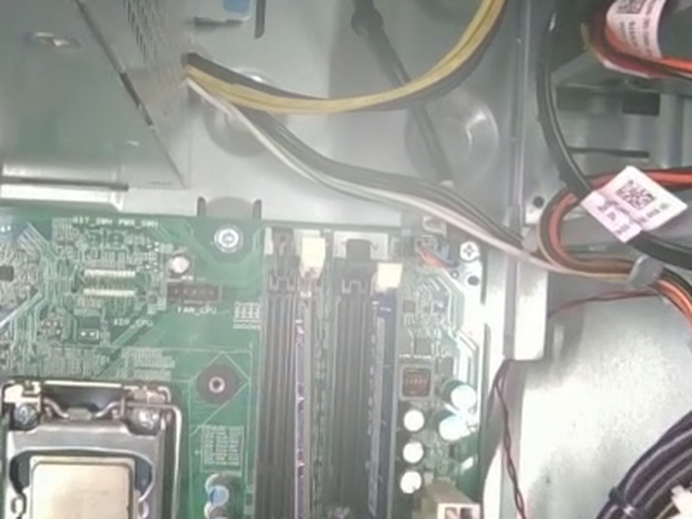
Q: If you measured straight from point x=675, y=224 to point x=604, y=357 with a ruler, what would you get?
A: The distance from point x=675, y=224 to point x=604, y=357 is 102 mm.
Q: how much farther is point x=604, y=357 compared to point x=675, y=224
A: From the camera, point x=604, y=357 is more distant than point x=675, y=224 by 92 mm.
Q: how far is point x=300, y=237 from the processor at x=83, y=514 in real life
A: In the real scene, the processor at x=83, y=514 and point x=300, y=237 are separated by 102 mm, point to point.
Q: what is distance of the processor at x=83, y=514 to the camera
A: The distance from the camera to the processor at x=83, y=514 is 188 mm.
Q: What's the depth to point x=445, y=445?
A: Point x=445, y=445 has a depth from the camera of 205 mm.
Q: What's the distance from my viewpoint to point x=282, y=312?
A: The range from the camera to point x=282, y=312 is 200 mm.
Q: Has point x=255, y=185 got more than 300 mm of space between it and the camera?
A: Nope.
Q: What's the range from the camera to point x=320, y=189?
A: The range from the camera to point x=320, y=189 is 215 mm.
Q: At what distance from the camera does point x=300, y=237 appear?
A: Point x=300, y=237 lies at roughly 204 mm from the camera.
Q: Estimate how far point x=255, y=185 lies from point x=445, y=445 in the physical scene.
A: The distance separating point x=445, y=445 and point x=255, y=185 is roughly 97 mm.
